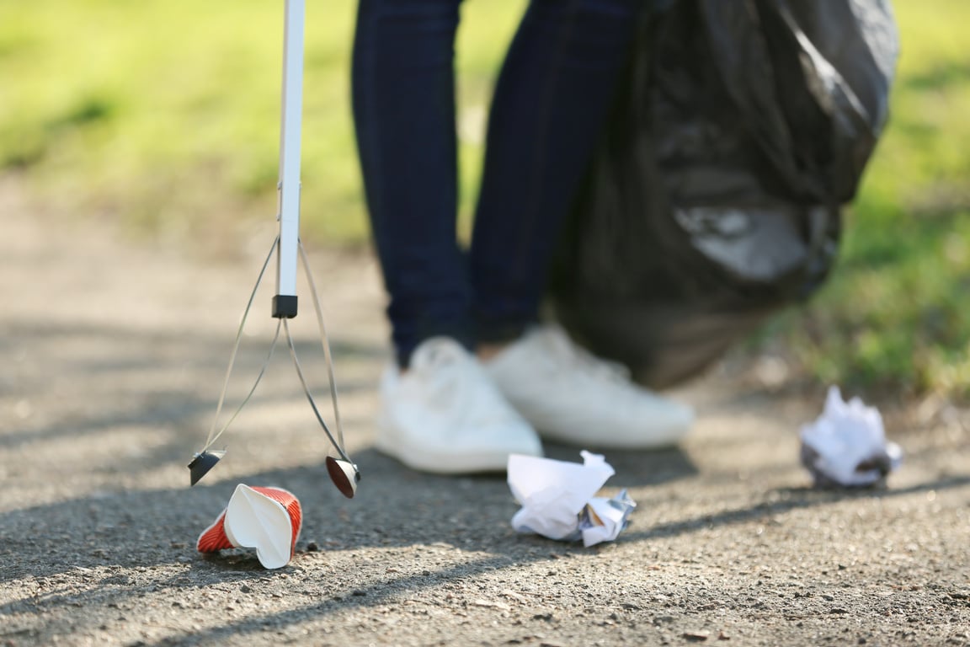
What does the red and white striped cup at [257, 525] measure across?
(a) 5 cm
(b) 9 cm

b

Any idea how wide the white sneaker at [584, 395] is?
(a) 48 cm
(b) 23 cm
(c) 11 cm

c

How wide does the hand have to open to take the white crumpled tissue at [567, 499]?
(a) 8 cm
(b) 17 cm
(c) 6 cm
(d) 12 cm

d

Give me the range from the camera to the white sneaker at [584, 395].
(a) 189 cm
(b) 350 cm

a

